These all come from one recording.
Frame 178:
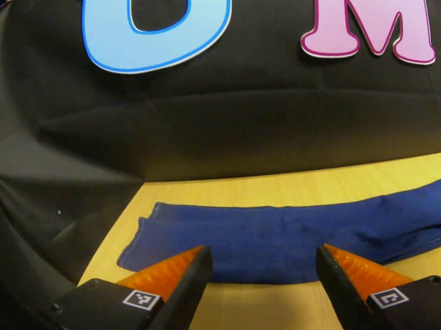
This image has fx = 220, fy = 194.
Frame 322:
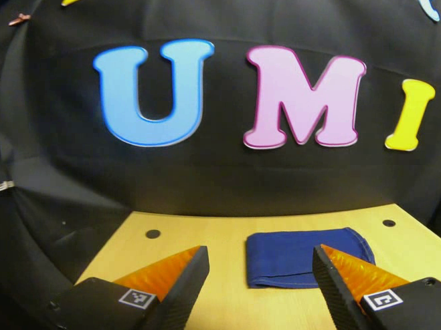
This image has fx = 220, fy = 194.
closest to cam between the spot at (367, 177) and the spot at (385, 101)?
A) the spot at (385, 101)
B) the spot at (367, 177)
A)
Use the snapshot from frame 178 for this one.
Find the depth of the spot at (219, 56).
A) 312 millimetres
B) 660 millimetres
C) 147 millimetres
A)
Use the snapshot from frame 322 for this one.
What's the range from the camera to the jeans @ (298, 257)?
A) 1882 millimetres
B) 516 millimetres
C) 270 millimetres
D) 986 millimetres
B)
